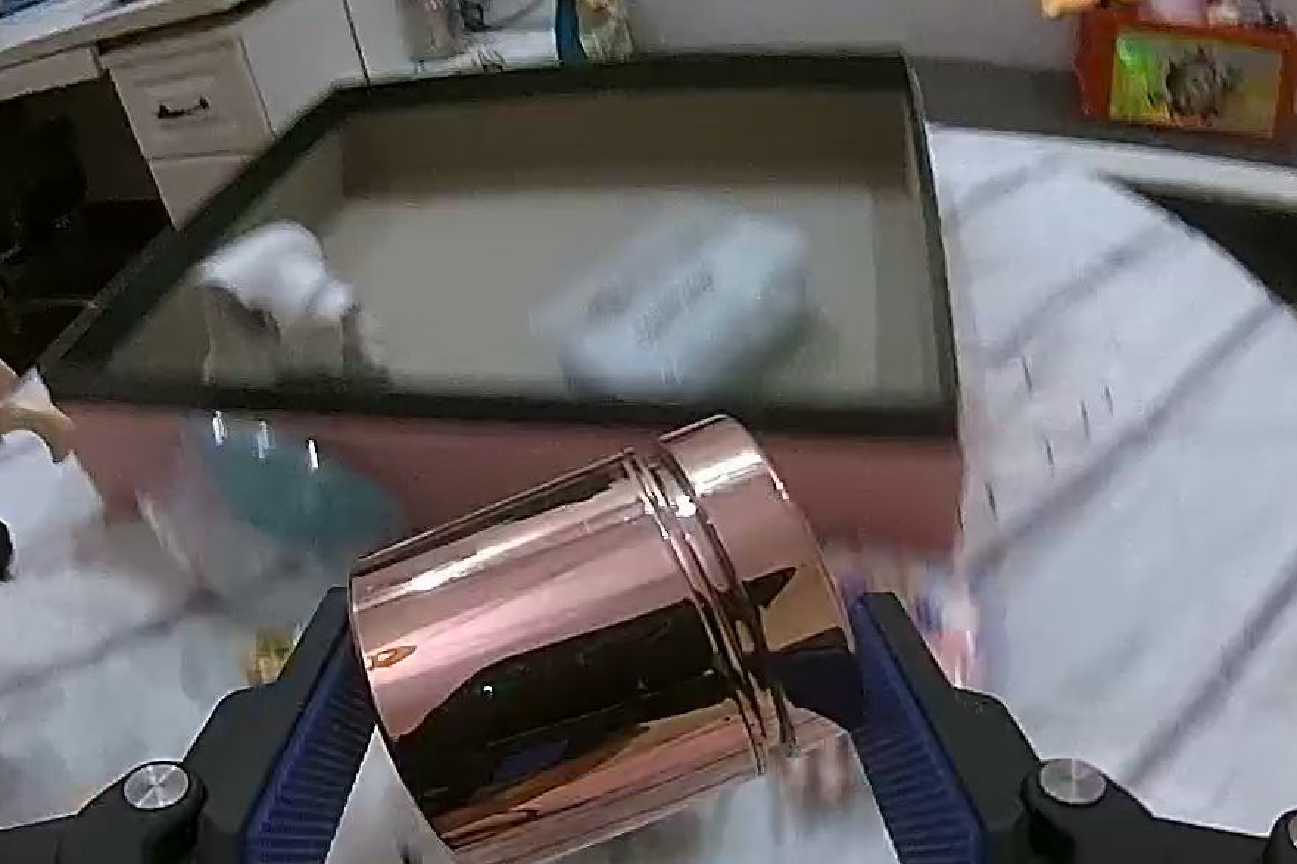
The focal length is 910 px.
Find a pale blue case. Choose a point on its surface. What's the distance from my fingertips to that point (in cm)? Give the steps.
Where the fingertips would meet: pixel (613, 632), depth: about 12.9 cm
Pale blue case: pixel (682, 293), depth: about 27.3 cm
Ahead = object depth - fingertip depth = 27.3 - 12.9 = 14.4 cm
Right of the fingertips: about 2.2 cm
Down from the fingertips: about -6.3 cm
Total distance = sqrt(ahead^2 + right^2 + down^2) = sqrt(14.4^2 + 2.2^2 + (-6.3)^2) = 15.9 cm
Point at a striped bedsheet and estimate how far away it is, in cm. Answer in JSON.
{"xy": [1182, 551], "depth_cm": 20.5}
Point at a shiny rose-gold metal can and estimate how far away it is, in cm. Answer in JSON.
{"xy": [602, 668], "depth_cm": 9.4}
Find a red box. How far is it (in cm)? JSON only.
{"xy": [1190, 80], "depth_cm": 98.9}
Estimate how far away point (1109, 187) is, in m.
0.349
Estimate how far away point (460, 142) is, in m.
0.425
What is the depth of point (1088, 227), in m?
0.326
